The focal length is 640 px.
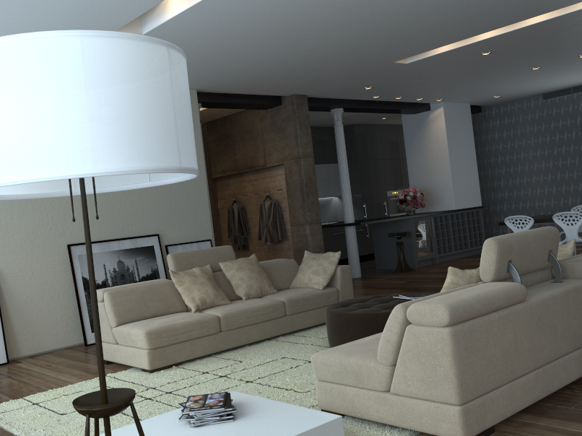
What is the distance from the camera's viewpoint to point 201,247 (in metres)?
8.31

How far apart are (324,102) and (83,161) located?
30.1 feet

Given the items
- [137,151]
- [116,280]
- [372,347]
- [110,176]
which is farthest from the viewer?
[116,280]

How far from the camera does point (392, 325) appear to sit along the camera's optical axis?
3339 mm

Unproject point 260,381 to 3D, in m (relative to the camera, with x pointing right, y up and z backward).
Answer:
(-0.23, -1.19, -4.70)

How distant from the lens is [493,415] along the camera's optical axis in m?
3.27

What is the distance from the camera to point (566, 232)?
8.70 meters

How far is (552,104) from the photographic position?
12605 millimetres

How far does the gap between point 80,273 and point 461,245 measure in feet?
25.6

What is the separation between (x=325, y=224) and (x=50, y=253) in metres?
7.11

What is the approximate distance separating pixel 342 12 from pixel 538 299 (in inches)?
132

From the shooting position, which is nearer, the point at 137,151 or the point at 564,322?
the point at 137,151

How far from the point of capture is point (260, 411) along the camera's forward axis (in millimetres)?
3416

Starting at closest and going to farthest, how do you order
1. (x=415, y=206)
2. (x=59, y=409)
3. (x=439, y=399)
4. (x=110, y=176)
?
(x=110, y=176)
(x=439, y=399)
(x=59, y=409)
(x=415, y=206)

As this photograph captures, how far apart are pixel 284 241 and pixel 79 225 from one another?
12.6ft

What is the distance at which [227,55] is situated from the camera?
6895 millimetres

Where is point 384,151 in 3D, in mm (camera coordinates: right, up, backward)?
(2111, 1498, -14569)

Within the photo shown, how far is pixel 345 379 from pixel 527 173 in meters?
10.6

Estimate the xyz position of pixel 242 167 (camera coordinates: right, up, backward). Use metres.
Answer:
(-0.82, 0.84, -10.72)

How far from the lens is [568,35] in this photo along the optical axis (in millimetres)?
7893

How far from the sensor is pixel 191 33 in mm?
5948

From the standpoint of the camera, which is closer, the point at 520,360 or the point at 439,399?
the point at 439,399
